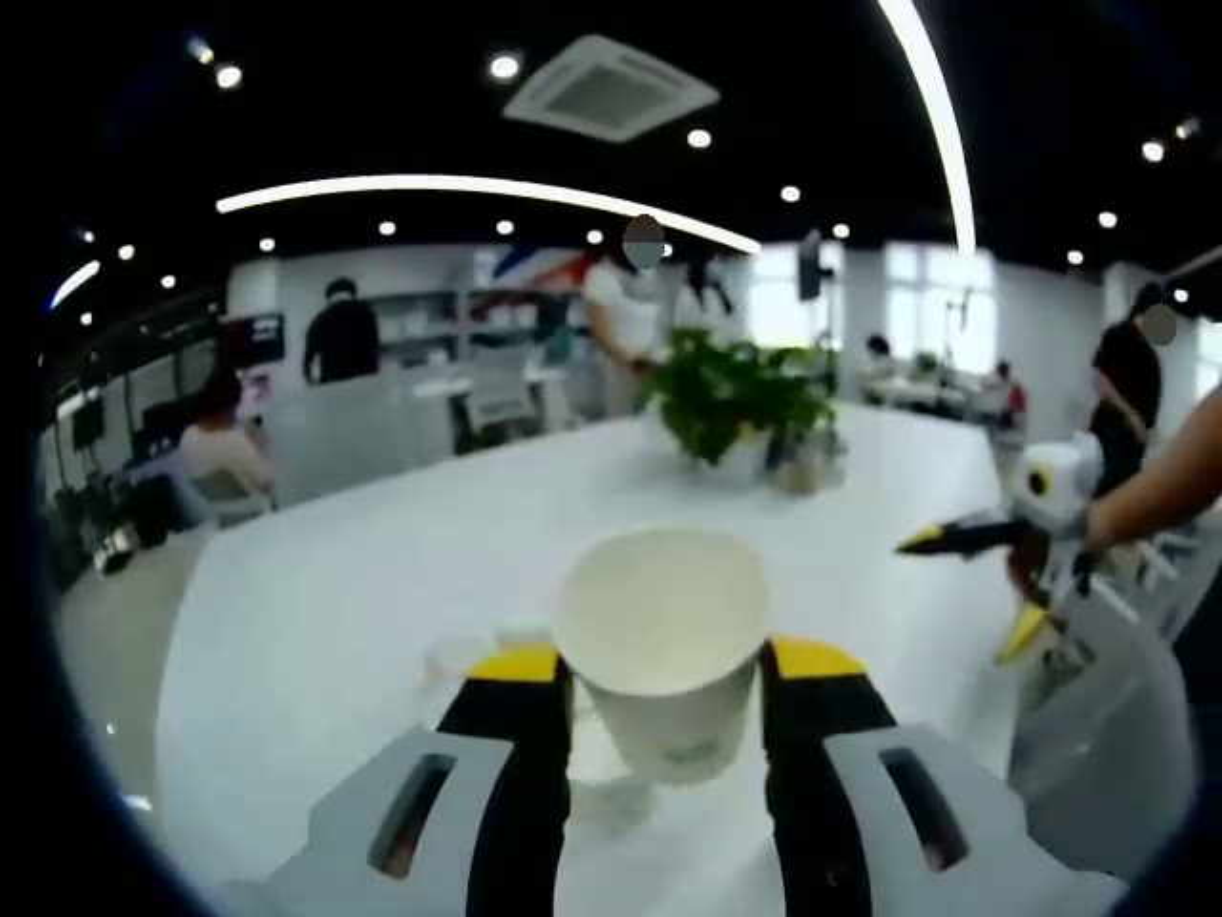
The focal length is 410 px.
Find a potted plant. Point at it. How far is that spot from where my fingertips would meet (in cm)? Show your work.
Where the fingertips would meet: at (643, 626), depth ≈ 12.4 cm
Potted plant: at (736, 402), depth ≈ 69.9 cm
Ahead = object depth − fingertip depth = 69.9 − 12.4 = 57.5 cm
Right of the fingertips ≈ 15.2 cm
Down from the fingertips ≈ -16.8 cm
Total distance = √(ahead² + right² + down²) = √(57.5² + 15.2² + (-16.8)²) = 61.8 cm
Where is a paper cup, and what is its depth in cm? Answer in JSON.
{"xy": [659, 696], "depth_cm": 8.1}
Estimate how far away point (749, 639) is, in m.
0.09
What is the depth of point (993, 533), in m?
0.28
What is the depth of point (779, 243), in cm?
496.3
